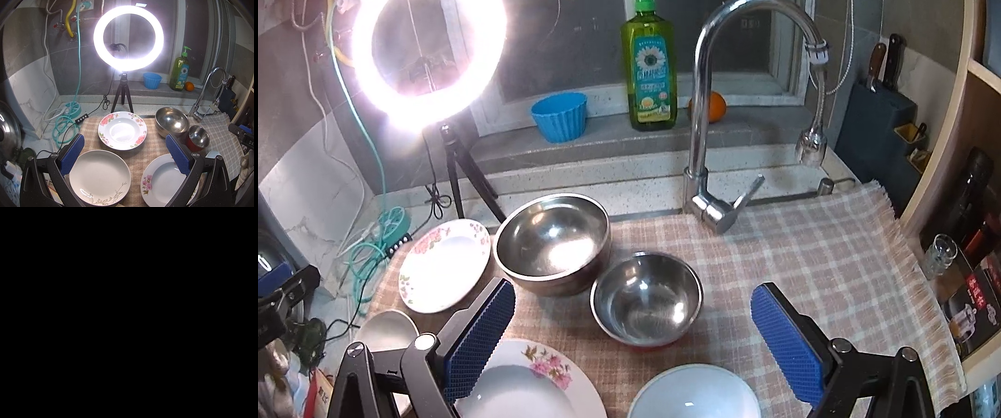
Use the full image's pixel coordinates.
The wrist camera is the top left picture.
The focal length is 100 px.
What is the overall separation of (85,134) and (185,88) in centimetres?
63.6

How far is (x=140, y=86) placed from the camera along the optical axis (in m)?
0.55

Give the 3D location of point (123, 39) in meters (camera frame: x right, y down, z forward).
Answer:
(-0.008, -0.367, 0.448)

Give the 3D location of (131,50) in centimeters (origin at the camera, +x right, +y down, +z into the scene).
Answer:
(3.3, -31.7, 50.4)

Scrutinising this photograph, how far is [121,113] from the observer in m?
0.41

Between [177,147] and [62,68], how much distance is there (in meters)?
0.57

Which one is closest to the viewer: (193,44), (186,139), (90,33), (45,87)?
(186,139)

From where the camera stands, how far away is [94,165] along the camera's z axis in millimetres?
253

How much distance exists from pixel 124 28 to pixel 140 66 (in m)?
0.28

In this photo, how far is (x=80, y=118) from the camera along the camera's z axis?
40.4cm

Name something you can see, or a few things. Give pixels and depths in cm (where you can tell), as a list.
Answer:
- pink-flower plate [165, 180]: 21.5 cm
- checked cloth [140, 159]: 27.7 cm
- large steel bowl [172, 122]: 37.2 cm
- grey sprig [115, 196]
- rose-rimmed deep plate [122, 130]: 36.9 cm
- tripod [123, 82]: 39.4 cm

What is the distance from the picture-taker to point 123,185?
0.20m

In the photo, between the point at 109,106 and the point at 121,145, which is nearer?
the point at 121,145

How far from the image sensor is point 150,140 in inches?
13.31

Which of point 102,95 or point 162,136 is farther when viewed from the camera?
point 102,95

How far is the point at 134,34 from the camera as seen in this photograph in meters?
0.44

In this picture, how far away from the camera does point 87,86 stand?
0.50 metres

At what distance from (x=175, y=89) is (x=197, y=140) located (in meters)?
0.33
